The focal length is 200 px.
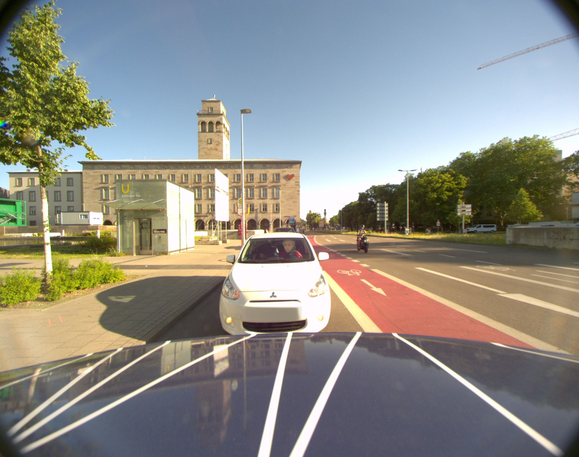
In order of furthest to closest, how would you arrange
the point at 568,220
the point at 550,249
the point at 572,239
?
the point at 568,220 → the point at 550,249 → the point at 572,239

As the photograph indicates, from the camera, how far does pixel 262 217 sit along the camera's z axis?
5599 cm

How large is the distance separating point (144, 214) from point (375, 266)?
1216cm

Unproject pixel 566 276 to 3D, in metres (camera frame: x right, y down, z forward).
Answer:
(8.19, 1.36, 6.03)

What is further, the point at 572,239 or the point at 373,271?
the point at 572,239

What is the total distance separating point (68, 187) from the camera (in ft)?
191

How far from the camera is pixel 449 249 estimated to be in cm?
1282

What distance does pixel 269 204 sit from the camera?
5596 cm

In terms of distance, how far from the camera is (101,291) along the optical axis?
17.5ft

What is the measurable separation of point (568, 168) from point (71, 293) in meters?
86.3

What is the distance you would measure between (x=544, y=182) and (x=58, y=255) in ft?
286

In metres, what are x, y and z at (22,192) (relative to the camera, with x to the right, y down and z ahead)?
(-77.00, -11.08, 58.39)

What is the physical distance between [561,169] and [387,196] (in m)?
40.3

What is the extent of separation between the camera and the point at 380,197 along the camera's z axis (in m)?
74.1

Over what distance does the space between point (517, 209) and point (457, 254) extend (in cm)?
2695

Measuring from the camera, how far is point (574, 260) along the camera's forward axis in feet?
26.8

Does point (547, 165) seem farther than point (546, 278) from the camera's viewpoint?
Yes

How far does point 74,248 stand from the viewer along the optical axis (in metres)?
14.5

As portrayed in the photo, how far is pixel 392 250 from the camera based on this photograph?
13.7 m

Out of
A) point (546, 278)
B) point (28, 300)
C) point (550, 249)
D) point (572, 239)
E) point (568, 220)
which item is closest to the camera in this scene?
point (28, 300)

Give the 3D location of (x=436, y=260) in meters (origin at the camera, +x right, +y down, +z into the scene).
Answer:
(6.67, 1.36, 9.29)

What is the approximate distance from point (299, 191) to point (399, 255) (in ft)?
153

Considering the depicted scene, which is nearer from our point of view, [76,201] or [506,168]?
[506,168]
